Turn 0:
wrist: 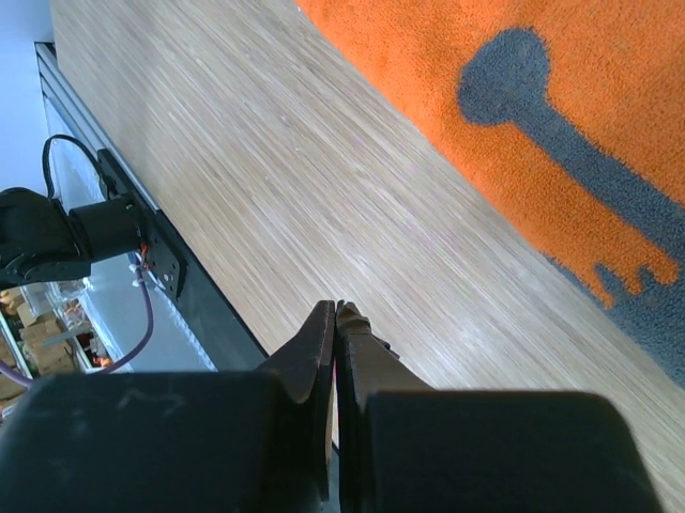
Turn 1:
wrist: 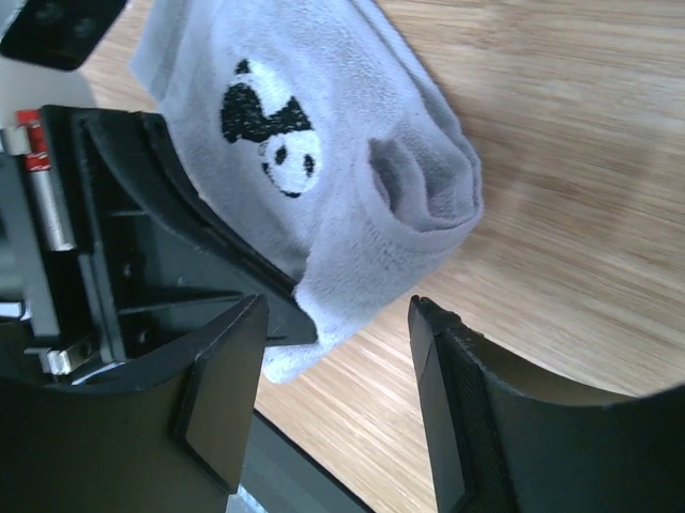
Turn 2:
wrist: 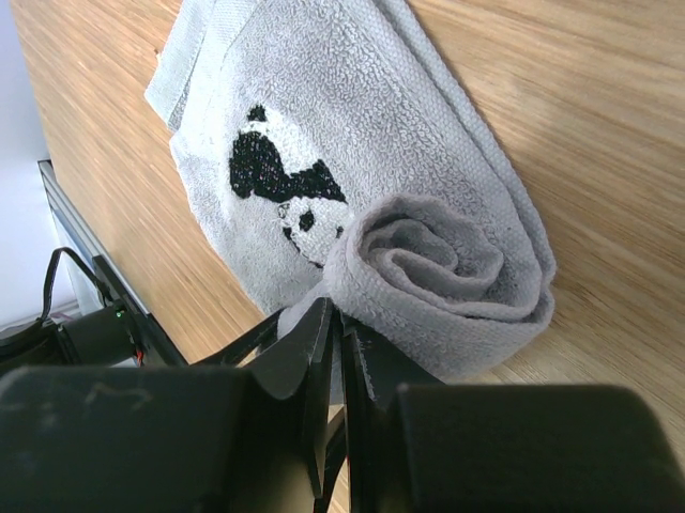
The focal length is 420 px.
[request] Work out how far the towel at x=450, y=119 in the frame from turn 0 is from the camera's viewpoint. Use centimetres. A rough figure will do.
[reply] approximately 17 cm
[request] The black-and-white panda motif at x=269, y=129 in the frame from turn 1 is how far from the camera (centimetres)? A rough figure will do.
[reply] approximately 19 cm
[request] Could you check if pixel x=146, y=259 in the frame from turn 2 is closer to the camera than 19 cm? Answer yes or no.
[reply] no
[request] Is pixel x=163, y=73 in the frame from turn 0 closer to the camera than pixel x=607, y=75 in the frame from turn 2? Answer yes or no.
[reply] no
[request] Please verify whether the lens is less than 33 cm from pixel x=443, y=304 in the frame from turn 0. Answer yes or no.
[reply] yes
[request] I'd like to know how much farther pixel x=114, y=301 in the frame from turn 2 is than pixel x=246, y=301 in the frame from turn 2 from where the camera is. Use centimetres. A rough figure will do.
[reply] approximately 20 cm
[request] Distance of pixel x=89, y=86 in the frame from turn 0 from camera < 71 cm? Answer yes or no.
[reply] yes
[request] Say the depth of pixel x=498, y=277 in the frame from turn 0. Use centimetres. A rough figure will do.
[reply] approximately 19 cm
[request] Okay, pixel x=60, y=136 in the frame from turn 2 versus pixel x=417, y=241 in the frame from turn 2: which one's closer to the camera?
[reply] pixel x=417, y=241 in the frame from turn 2
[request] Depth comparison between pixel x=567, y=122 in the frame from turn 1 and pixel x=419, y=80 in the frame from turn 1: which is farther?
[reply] pixel x=419, y=80 in the frame from turn 1
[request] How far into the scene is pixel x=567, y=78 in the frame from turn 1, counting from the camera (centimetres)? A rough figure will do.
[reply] approximately 13 cm
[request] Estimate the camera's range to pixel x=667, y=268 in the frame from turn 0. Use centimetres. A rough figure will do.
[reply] approximately 13 cm
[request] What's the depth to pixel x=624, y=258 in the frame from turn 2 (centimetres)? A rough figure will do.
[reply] approximately 10 cm
